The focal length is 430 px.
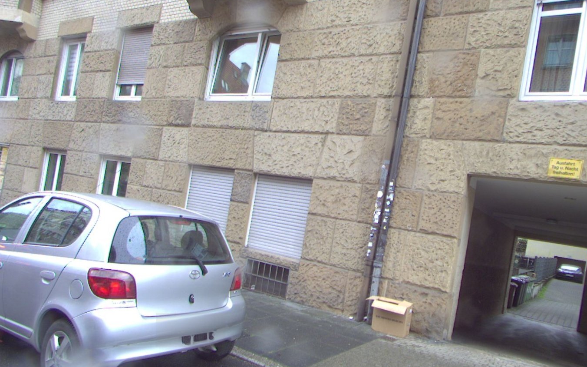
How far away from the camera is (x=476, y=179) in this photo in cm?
643

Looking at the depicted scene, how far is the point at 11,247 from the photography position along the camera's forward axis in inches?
158

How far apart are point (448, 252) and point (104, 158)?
30.3ft

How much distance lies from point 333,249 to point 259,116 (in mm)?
3015

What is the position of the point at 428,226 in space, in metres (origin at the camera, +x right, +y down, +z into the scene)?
(2.02, 0.62, 6.18)

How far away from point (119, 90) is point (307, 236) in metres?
7.22

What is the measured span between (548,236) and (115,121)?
13.2m

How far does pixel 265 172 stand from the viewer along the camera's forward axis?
8216 millimetres

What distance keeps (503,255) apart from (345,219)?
7.74m

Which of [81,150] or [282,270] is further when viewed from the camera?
[81,150]

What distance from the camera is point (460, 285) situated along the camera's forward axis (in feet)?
20.7

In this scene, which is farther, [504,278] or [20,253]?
[504,278]

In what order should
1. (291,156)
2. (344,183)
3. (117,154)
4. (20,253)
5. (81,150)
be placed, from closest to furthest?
(20,253) < (344,183) < (291,156) < (117,154) < (81,150)

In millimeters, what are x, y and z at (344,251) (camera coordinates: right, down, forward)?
(841, 1081, 6998)

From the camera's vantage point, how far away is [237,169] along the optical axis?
8712 millimetres

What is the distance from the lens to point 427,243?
616cm

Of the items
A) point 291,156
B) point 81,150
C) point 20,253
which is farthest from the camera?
point 81,150

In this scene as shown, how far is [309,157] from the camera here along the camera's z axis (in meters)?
7.67

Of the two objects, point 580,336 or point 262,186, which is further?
point 580,336

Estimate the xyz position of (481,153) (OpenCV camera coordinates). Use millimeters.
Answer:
(2678, -418, 5946)

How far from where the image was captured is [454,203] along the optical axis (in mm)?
6067

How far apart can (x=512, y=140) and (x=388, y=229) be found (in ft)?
7.06

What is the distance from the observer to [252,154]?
27.9 ft
